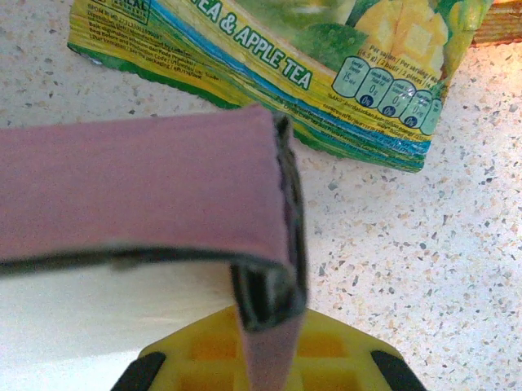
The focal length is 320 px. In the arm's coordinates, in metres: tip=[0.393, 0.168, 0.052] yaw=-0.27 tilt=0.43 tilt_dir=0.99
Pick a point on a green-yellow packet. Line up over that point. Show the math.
Green-yellow packet: at (360, 69)
Going straight down, the gripper lands at: (252, 277)
Offset right in the picture: about 0.032 m
Offset up in the picture: about 0.075 m
Picture right, in the arm's axes = (cos(yaw), sin(yaw)) = (cos(-0.27), sin(-0.27)) = (0.964, -0.267)
Picture up, in the arm's axes = (-sin(yaw), cos(yaw)) = (0.267, 0.964)
Move = offset right * picture right + offset up * picture up = 0.032 * (0.964, -0.267) + 0.075 * (0.267, 0.964) = (0.051, 0.064) m
Target = tip + move = (0.393, 0.168) + (0.051, 0.064) = (0.444, 0.232) m
Distance to move = sqrt(0.051^2 + 0.064^2) = 0.082 m
Lined up to begin with (within 0.02 m)? 0.082 >= 0.02, so no
